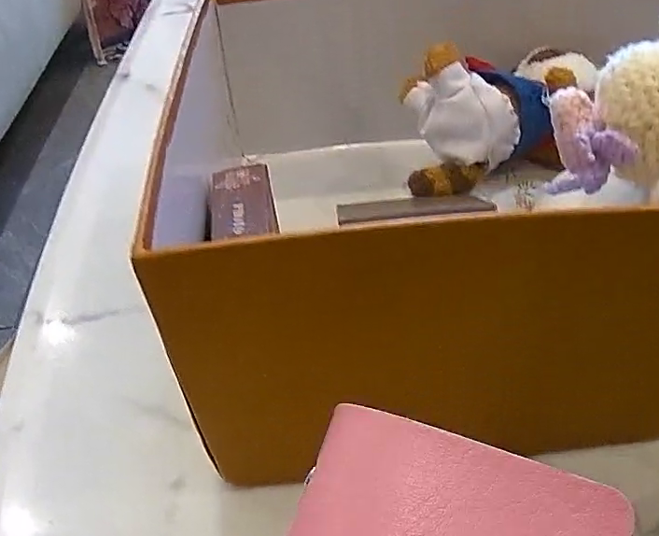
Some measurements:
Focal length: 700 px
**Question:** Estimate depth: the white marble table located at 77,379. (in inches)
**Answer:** approx. 11.8in

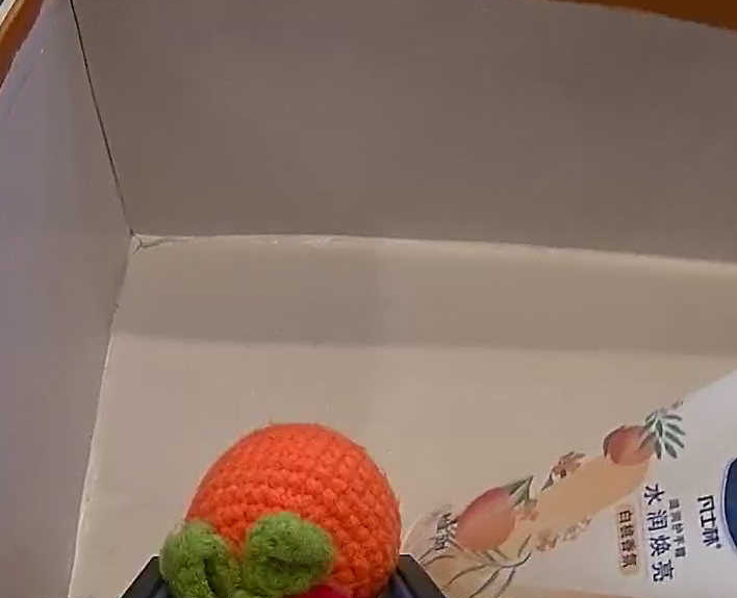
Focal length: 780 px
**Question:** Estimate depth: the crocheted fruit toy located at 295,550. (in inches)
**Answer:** approx. 4.6in

